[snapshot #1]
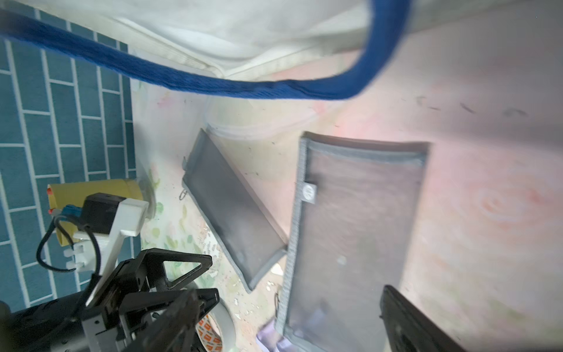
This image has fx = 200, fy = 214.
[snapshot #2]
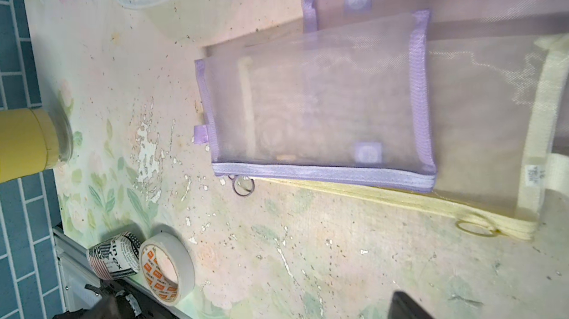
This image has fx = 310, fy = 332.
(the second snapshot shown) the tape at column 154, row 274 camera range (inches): 17.3
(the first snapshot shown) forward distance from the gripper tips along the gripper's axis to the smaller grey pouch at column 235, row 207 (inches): 7.7
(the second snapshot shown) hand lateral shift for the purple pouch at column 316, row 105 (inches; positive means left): -2.4
